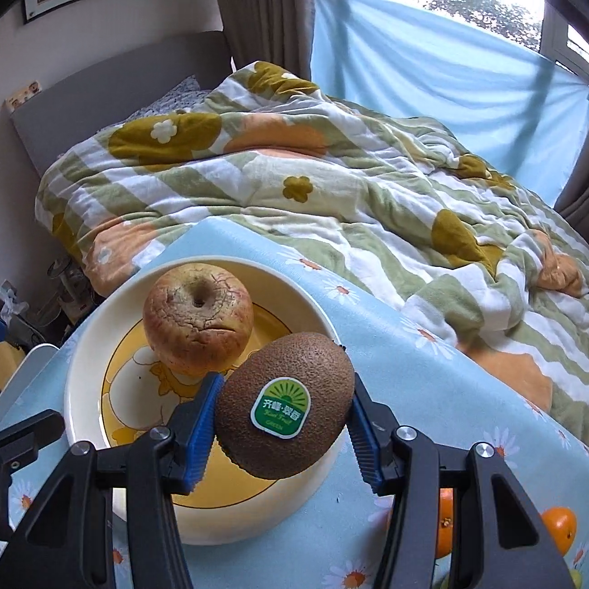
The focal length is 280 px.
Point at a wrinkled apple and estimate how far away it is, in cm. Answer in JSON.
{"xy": [198, 323], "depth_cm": 14.5}
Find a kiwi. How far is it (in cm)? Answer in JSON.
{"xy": [285, 403], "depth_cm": 9.0}
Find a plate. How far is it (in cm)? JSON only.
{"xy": [89, 363], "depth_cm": 17.7}
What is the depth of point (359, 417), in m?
0.089
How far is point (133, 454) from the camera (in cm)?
6.5
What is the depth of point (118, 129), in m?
0.580
